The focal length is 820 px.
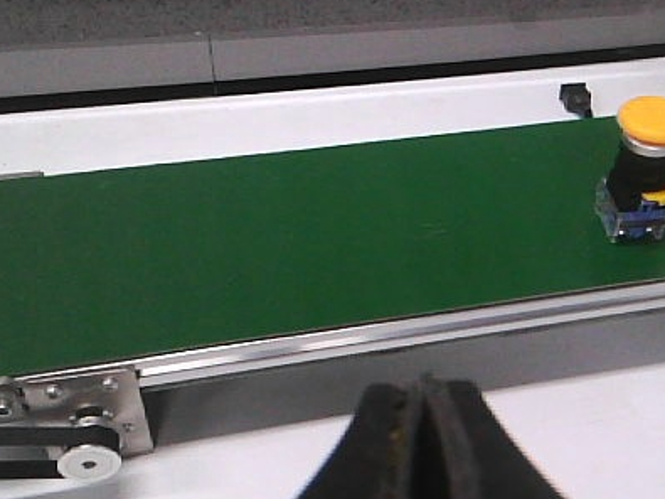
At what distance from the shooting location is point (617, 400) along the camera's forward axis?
1.478 feet

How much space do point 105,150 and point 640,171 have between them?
0.395m

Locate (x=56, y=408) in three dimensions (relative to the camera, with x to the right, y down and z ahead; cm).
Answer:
(-12.8, 7.4, 40.4)

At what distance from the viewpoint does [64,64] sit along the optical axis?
659 millimetres

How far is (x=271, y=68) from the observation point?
26.84 inches

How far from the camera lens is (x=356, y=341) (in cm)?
41.4

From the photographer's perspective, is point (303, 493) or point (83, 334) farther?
point (83, 334)

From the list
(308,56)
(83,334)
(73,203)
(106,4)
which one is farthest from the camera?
(308,56)

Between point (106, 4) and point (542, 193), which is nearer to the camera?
point (542, 193)

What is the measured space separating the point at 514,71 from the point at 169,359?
43.3 centimetres

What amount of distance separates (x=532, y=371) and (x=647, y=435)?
0.234 feet

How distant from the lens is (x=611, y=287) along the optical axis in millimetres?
420

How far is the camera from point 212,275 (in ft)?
1.440

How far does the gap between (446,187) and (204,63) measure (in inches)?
10.83

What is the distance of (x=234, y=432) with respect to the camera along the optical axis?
448 millimetres

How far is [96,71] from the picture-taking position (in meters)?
0.667

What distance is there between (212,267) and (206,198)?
0.189ft

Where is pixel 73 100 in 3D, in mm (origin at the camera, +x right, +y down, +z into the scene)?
(-204, -118, 681)

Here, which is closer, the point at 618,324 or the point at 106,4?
the point at 618,324

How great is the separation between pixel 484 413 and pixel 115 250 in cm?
37.6

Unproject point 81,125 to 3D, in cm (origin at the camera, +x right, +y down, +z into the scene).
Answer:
(-19.1, -9.5, 65.9)

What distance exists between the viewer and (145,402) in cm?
46.1

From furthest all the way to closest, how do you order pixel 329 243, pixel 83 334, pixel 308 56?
pixel 308 56
pixel 329 243
pixel 83 334
